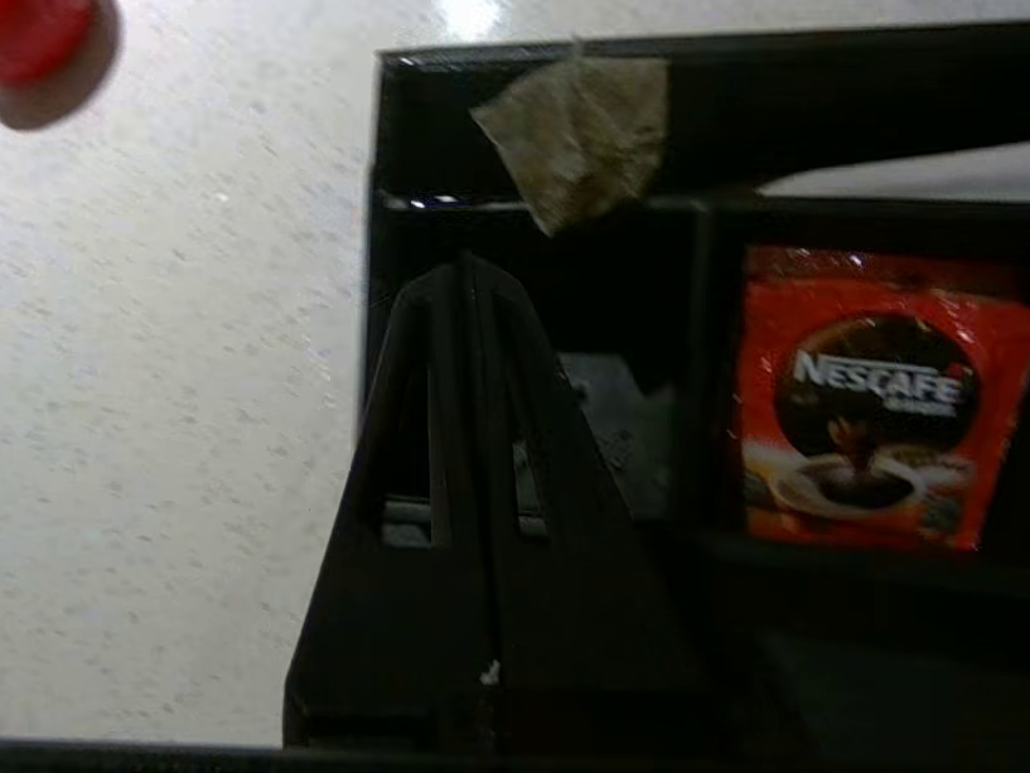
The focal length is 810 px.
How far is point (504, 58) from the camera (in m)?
0.196
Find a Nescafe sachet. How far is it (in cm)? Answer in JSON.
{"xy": [883, 395], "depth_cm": 19.8}
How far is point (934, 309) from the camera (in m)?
0.190
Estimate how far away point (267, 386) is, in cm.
28.9
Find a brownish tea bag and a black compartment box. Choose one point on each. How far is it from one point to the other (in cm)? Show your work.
Brownish tea bag: pixel (580, 136), depth ≈ 18.4 cm
Black compartment box: pixel (717, 56), depth ≈ 18.3 cm
Offset across the image ≈ 3.7 cm
Depth offset = 18.4 − 18.3 = 0.1 cm
Total distance = √(offset across the image² + depth offset²) = √(3.7² + 0.1²) = 3.7 cm
